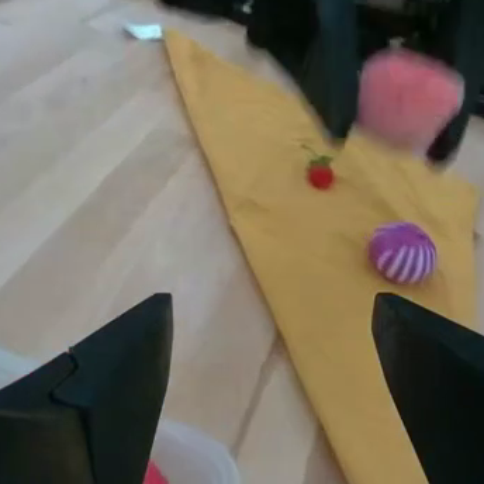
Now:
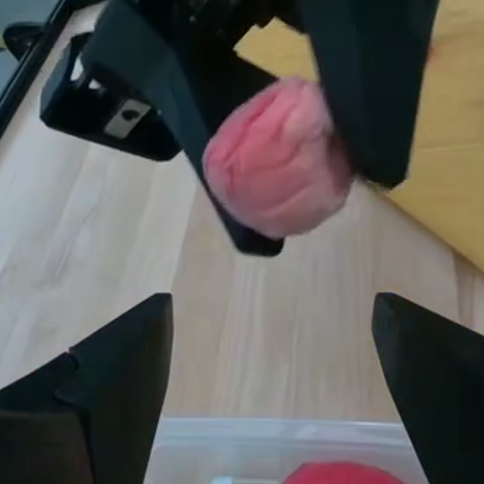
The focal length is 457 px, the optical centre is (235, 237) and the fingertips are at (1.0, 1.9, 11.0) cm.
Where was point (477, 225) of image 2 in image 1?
[301, 320]
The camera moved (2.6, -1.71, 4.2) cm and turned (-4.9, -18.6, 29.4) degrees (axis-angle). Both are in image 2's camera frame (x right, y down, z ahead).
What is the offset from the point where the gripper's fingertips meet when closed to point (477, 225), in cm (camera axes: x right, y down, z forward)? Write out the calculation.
Same point in image 1: (301, 320)
Lens distortion: small
Corrected for the turn = (301, 320) rotated by (4.9, 18.6, -29.4) degrees = (485, 201)
Shift in y = 201 − 225 = -24 px
Pixels from centre = 201 − 237 = -36 px
Depth = (focal length × move down − pixels from centre × move ahead) / shift = (457 × (-1.71) − (-36) × 4.2) / (-24) = (-781.47 − (-151.2)) / (-24) = -630.27 / (-24) = 26.3 cm
Right of the camera = (x − centre x) × depth / focal length = (477 − 235) × 26.3 / 457 = 13.9 cm
Down from the camera = (y − centre y) × depth / focal length = (225 − 237) × 26.3 / 457 = -0.7 cm
Offset = (right, down, depth) − fingertips = (13.9, -0.7, 26.3) − (1.0, 1.9, 11.0) = (12.9, -2.6, 15.3) cm
If I closed now, would that point be between the fingertips? no
